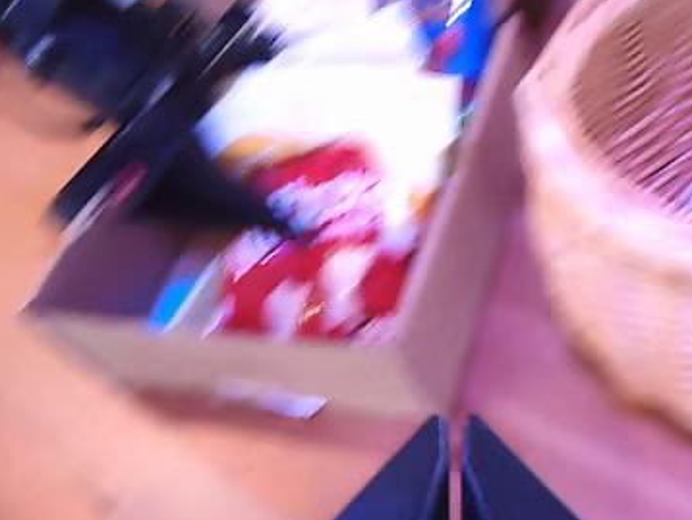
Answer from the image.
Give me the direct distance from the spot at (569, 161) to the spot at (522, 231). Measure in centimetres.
Just about 14.9 cm.
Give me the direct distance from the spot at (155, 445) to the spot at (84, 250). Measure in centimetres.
Just about 10.1 cm.
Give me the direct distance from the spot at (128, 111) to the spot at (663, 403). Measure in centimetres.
Just about 25.1 cm.
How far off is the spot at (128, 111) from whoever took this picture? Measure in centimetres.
Roughly 38.2 cm.
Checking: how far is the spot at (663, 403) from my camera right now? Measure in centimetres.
The spot at (663, 403) sits about 33.2 cm away.
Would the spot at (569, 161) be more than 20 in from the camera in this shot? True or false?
False.
